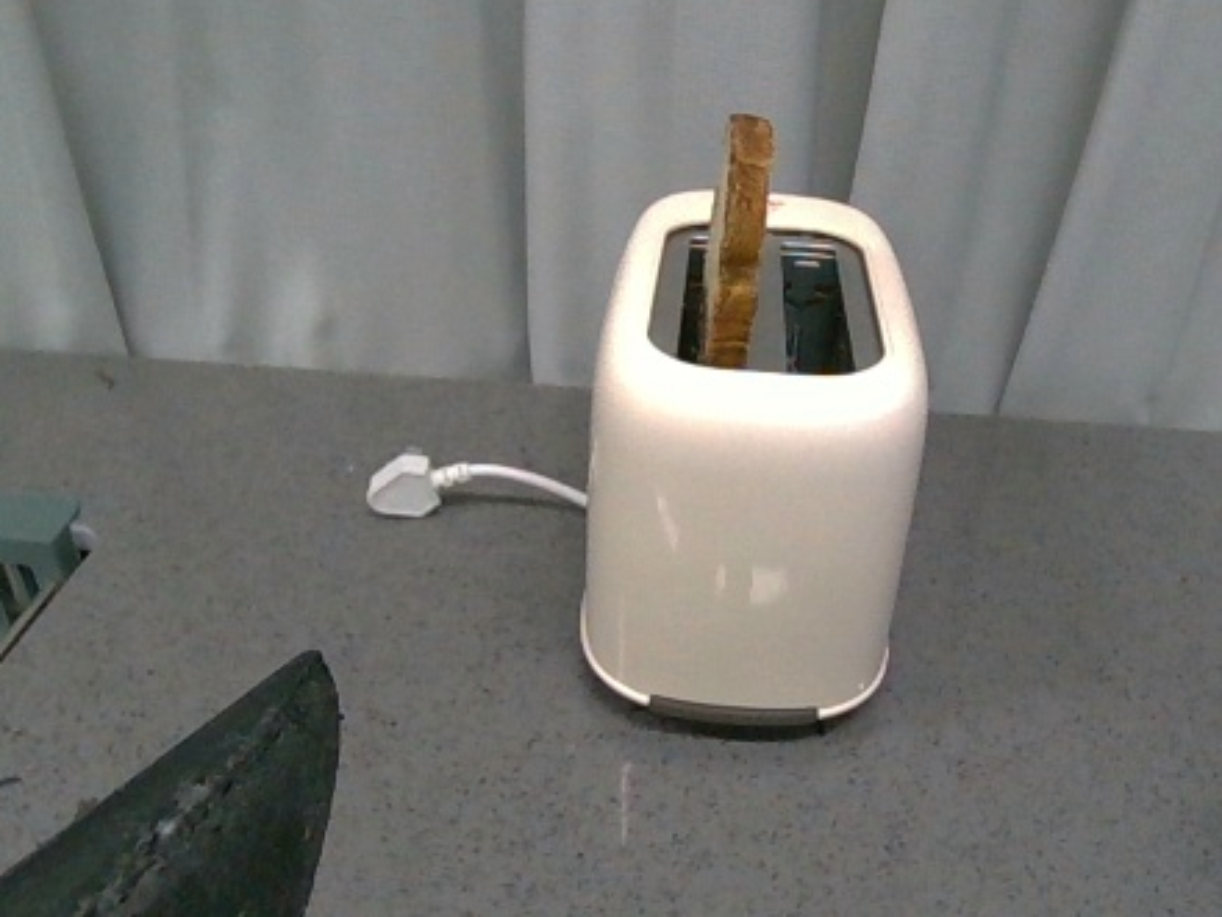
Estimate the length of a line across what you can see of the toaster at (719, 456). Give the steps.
True size ≈ 12.3 cm
Endpoints: (592, 449), (916, 469)
Size in the image = √((916 − 592)² + (469 − 449)²) = 325 px
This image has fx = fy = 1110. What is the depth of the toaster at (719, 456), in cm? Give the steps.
Distance from the camera = focal length × true size / size in the image = 1110 × 12.3 / 325 = 42.0 cm
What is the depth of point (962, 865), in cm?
42.7
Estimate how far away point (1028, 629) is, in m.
0.55
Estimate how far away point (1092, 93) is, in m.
0.61
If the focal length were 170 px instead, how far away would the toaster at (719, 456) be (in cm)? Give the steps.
Distance from the camera = focal length × true size / size in the image = 170 × 12.3 / 325 = 6.4 cm
